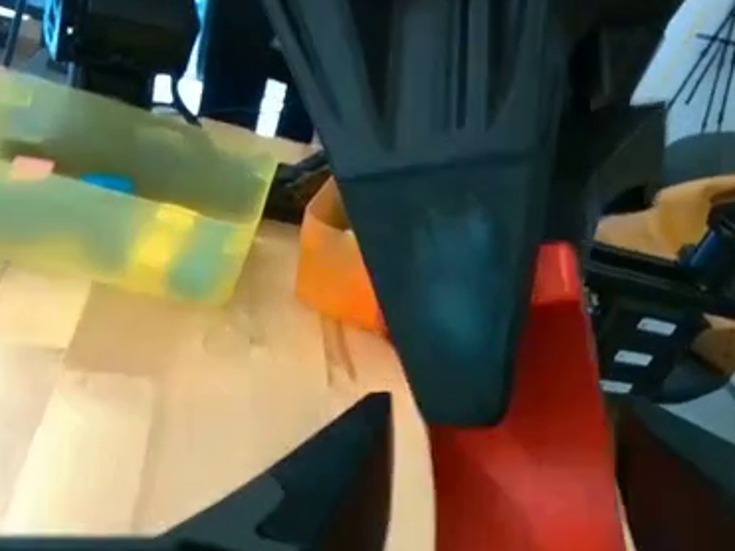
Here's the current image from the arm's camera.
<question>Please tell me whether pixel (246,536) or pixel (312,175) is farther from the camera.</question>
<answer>Pixel (312,175).</answer>
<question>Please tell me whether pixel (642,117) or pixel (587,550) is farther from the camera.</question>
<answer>Pixel (642,117).</answer>
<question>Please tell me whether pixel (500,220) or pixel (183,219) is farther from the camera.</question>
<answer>Pixel (183,219).</answer>
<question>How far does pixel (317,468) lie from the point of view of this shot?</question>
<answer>3.0 inches.</answer>
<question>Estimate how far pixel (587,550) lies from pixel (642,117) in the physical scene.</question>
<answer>3.6 inches.</answer>
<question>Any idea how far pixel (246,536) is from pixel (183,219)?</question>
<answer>13.0 inches.</answer>
